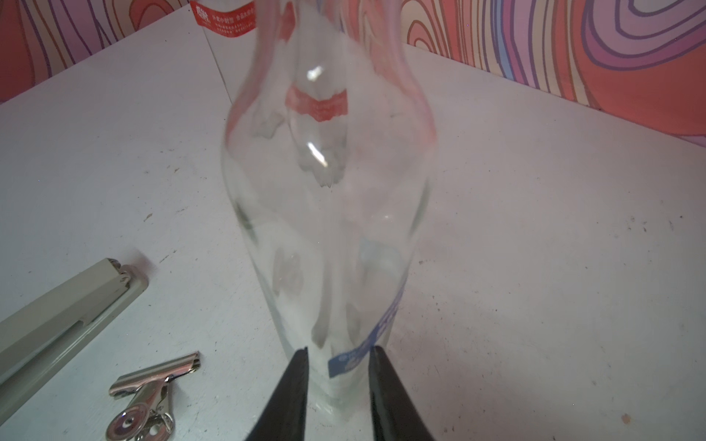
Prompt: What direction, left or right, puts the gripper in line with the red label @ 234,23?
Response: That's left.

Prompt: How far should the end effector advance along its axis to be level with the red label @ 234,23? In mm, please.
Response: 235 mm ahead.

